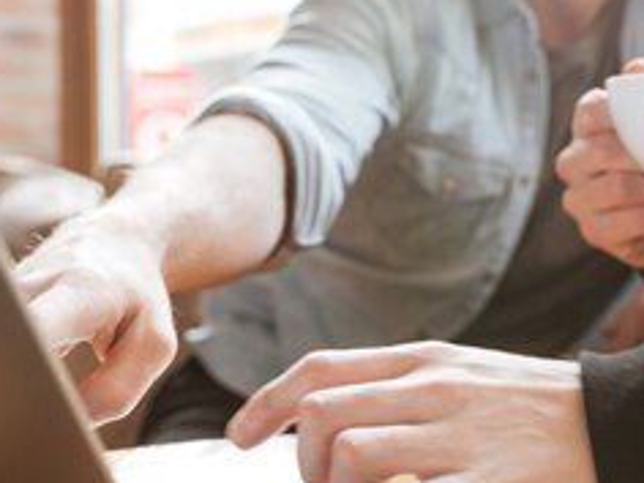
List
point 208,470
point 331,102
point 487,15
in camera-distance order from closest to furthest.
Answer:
1. point 208,470
2. point 331,102
3. point 487,15

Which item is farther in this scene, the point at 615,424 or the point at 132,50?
the point at 132,50

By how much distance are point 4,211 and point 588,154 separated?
125 cm

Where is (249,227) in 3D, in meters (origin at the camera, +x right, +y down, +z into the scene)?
(-0.07, -0.01, 1.39)

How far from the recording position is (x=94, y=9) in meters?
3.47

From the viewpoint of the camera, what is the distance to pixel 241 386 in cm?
200

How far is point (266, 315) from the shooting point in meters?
2.09

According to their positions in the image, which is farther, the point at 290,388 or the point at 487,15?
the point at 487,15

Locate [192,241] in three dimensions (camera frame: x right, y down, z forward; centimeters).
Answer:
(-11, 0, 129)

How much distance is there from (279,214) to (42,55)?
2600 millimetres

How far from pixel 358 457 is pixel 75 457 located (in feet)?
0.70

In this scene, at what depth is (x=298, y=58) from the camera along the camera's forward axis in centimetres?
169

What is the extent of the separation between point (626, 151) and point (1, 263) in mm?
718

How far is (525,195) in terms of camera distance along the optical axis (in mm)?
1869

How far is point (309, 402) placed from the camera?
2.30 ft

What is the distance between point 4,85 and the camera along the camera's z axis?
155 inches

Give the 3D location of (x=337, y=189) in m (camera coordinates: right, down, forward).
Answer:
(0.02, -0.05, 1.52)

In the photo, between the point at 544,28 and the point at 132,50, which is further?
the point at 132,50

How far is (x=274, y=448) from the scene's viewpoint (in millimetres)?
1084

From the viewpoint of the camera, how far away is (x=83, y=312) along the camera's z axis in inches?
34.2

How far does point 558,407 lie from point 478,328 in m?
1.26

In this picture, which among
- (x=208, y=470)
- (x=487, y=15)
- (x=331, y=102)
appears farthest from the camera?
(x=487, y=15)

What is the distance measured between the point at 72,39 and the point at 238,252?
2231 mm
